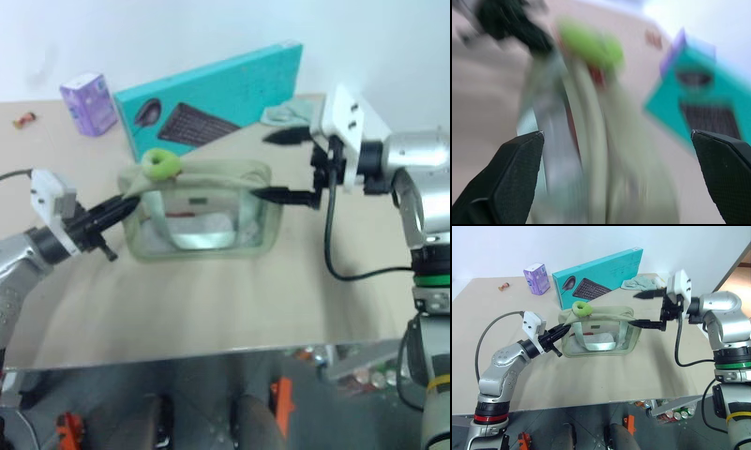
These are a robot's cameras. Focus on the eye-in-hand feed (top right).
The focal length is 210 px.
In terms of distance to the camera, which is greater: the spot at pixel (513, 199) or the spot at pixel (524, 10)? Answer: The spot at pixel (524, 10)
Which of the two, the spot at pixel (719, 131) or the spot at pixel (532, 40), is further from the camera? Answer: The spot at pixel (719, 131)
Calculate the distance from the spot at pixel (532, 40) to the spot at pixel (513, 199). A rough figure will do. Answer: Approx. 20 centimeters
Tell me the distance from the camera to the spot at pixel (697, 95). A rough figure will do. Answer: Approx. 36 centimeters
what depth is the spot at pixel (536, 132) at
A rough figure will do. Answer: Approx. 10 centimeters
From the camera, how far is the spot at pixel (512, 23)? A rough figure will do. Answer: Approx. 23 centimeters
